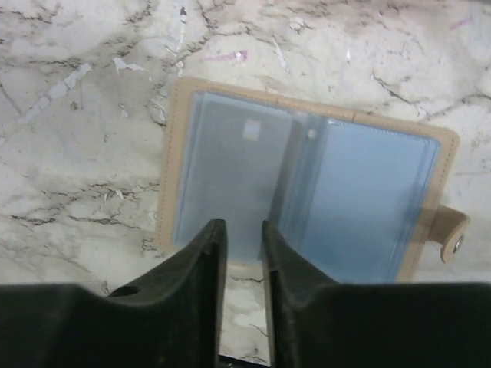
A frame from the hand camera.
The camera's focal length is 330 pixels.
**how far is the card holder seen at <326, 169> off the gripper centerline, left or right? I need it in centimetres.**
right: 4.6

**How far does the arm still need to advance before the fingertips are even with the card holder seen at <326, 169>? I need it in centimetres. Digits only.**
4.8

